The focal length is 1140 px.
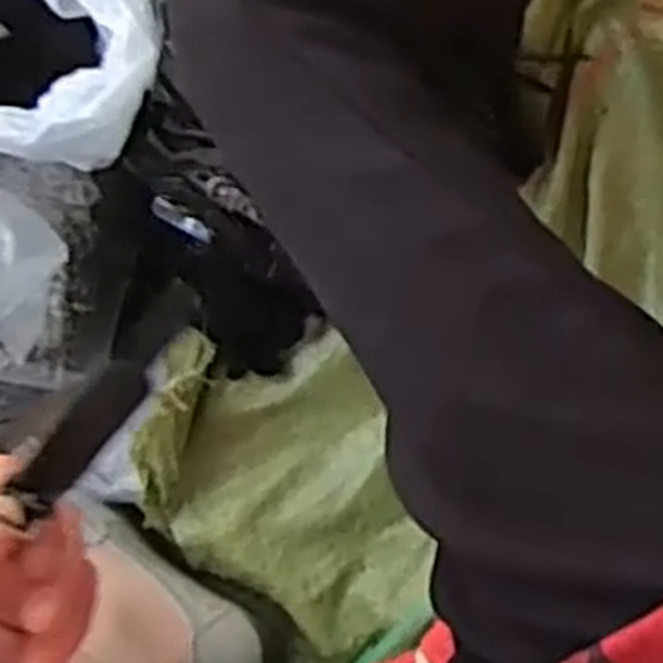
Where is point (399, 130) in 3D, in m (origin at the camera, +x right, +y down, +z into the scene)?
(0.025, -0.073, 0.411)

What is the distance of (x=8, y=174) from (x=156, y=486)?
0.743 ft

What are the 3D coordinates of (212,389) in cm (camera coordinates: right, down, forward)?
(-7.6, 3.7, 74.9)

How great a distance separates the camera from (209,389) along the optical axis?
0.748m

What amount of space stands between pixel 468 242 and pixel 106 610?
376 mm

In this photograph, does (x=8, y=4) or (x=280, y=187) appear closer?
(x=280, y=187)

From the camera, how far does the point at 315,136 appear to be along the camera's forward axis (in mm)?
428

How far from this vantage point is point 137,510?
77.7cm

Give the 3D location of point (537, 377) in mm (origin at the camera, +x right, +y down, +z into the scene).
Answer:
(77, 17, 422)

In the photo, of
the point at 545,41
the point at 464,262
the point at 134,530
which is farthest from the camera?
the point at 134,530

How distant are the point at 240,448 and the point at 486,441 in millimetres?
337

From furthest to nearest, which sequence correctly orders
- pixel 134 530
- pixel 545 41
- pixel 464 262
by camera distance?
pixel 134 530 → pixel 545 41 → pixel 464 262

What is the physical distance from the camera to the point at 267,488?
0.749 metres

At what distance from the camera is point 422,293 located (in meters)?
0.430

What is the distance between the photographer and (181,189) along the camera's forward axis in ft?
2.332

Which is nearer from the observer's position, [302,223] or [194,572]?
[302,223]

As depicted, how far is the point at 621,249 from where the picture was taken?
671 mm

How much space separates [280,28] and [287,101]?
27mm

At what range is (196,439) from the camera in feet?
2.463

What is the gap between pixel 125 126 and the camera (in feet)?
2.202

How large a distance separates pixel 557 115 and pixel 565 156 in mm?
28

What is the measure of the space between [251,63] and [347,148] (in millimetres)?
51

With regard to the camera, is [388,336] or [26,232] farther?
[26,232]
